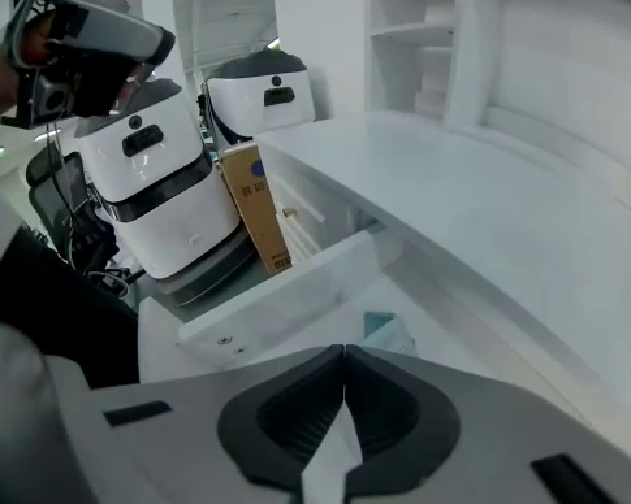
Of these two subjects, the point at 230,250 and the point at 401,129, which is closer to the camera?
the point at 401,129

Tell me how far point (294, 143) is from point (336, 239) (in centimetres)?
20.2

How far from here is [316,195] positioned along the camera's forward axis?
282 mm

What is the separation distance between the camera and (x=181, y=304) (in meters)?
1.00

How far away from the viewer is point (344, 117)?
0.51m

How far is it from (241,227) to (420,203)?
111.0cm

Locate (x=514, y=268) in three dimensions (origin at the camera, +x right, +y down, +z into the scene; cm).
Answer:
(13.3, 1.2, 9.3)

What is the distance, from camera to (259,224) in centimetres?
91.0

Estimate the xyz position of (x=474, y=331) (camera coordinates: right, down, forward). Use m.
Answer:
(0.187, 0.099, 0.181)

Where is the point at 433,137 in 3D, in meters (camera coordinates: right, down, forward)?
(0.233, -0.235, 0.317)

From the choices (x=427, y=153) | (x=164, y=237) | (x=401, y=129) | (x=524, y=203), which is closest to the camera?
(x=524, y=203)

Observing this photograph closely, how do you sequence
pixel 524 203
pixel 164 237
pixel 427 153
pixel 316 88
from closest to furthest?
pixel 524 203
pixel 427 153
pixel 164 237
pixel 316 88

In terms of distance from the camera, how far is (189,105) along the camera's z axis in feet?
2.37

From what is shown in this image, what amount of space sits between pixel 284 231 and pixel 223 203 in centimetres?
56.7

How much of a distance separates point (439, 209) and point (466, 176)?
103 mm

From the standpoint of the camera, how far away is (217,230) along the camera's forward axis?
1.01 metres

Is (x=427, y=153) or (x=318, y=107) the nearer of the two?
(x=427, y=153)

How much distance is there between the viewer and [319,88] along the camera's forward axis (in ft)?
3.36

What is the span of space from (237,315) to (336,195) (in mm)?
167

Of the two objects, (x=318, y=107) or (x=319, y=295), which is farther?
(x=318, y=107)

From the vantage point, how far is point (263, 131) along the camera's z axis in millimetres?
898

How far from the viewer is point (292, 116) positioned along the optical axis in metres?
0.93

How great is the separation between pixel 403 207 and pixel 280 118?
3.367 feet
